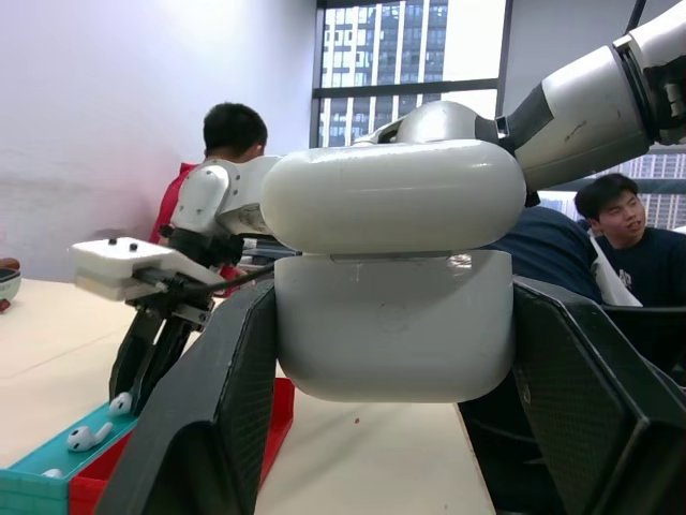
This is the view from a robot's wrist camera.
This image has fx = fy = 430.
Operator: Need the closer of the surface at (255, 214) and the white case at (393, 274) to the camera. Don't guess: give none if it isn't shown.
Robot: white case at (393, 274)
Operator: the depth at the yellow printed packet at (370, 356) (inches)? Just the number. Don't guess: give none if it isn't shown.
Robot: none
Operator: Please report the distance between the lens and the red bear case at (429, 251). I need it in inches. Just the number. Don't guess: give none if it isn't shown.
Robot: none
